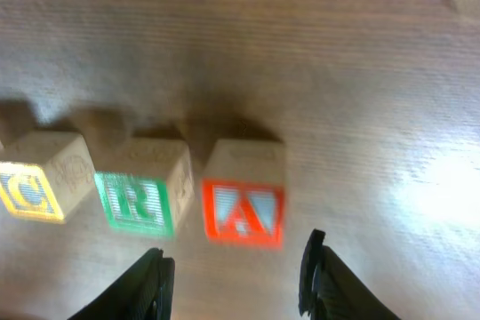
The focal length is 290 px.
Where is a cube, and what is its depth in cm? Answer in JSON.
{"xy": [40, 172], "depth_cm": 11.8}
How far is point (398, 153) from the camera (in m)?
0.12
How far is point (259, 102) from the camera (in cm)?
11.5
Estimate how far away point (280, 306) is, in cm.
18.4
